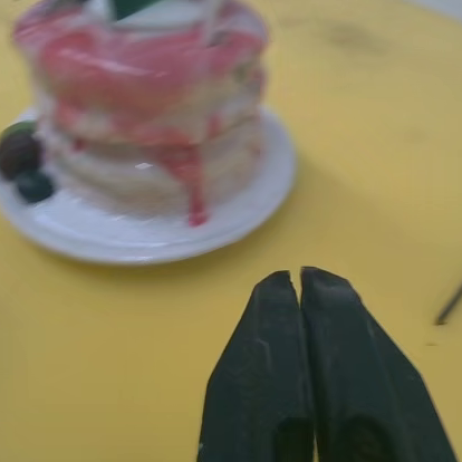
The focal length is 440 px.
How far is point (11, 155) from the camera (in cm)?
16.2
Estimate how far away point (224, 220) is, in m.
0.159
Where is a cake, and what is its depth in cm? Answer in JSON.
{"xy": [146, 130], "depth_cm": 13.3}
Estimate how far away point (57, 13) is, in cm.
13.1
